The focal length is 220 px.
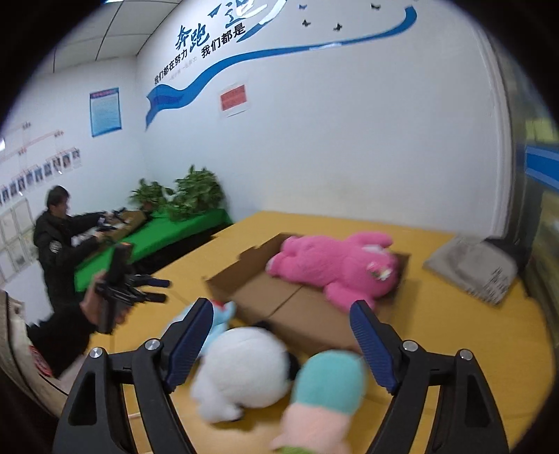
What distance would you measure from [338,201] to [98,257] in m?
1.57

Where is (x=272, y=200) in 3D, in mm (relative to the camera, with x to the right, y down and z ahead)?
(-43, -154, 1265)

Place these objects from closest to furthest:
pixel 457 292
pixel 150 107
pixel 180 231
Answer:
pixel 457 292, pixel 180 231, pixel 150 107

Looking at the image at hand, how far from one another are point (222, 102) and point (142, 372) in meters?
1.45

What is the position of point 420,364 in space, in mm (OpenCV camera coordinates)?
(57, 54, 59)

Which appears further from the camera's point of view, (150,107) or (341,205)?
(150,107)

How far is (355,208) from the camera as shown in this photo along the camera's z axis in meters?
0.98

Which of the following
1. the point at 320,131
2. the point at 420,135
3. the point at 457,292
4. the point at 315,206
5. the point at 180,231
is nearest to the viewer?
the point at 457,292

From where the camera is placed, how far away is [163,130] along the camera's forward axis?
1.69 metres

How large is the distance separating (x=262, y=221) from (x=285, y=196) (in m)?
0.19

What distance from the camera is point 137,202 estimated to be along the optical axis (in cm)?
210.8

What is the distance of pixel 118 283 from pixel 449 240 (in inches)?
42.91

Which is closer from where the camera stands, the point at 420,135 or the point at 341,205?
the point at 420,135

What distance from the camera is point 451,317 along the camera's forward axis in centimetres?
36.4

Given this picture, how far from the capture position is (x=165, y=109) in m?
1.56

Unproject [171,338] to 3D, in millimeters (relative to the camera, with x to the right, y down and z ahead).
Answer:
(-49, 49, 78)

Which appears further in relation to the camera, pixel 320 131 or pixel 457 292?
pixel 320 131

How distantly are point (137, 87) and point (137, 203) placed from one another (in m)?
1.45

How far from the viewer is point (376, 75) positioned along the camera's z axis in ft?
2.20

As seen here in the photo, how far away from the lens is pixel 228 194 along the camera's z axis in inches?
58.00

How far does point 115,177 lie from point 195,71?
4.941 ft

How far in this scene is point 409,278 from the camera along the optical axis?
0.54 metres

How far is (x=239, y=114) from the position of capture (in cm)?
114.9
